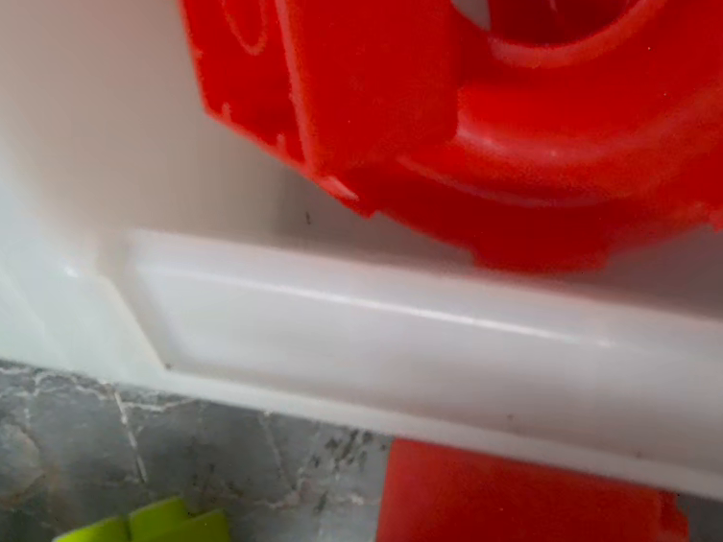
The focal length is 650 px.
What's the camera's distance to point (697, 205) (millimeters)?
It's 79 mm away.
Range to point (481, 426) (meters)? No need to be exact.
Somewhere near 0.08 m.
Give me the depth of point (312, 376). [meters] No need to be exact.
Approximately 0.09 m.
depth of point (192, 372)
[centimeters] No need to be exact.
I'd say 10 cm.
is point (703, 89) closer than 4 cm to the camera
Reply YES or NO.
NO.
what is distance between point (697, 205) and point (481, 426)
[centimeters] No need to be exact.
It's about 4 cm.
